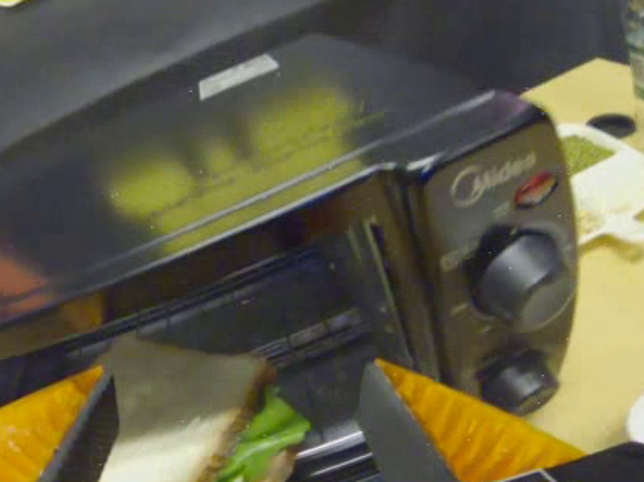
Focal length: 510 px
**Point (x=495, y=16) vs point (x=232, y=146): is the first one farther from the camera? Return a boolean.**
True

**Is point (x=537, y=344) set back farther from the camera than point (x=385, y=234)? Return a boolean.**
True

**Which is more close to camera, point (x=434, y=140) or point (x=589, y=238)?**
Point (x=434, y=140).

